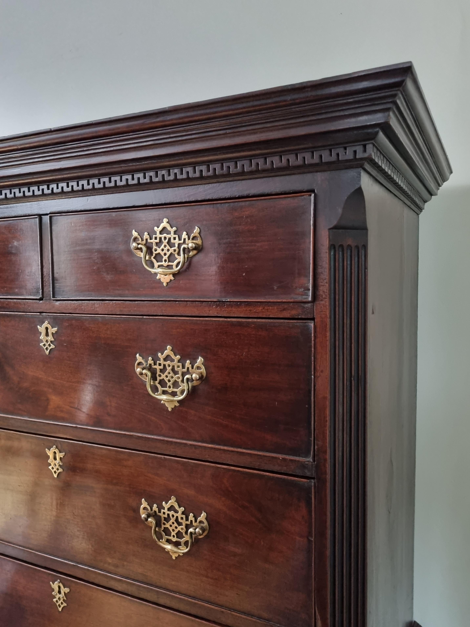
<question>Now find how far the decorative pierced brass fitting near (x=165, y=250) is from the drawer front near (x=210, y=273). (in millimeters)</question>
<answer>88 mm</answer>
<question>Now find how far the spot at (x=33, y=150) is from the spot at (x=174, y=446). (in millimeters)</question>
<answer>550 mm</answer>
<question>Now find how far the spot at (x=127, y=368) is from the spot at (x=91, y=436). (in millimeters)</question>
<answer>149 mm</answer>
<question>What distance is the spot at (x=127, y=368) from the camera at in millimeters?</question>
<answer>1145 mm</answer>
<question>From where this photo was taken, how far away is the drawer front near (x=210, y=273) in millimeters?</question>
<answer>1062 mm</answer>
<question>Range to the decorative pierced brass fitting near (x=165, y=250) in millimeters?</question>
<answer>1091 mm</answer>
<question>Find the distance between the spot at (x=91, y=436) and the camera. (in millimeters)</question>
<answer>1191 mm</answer>
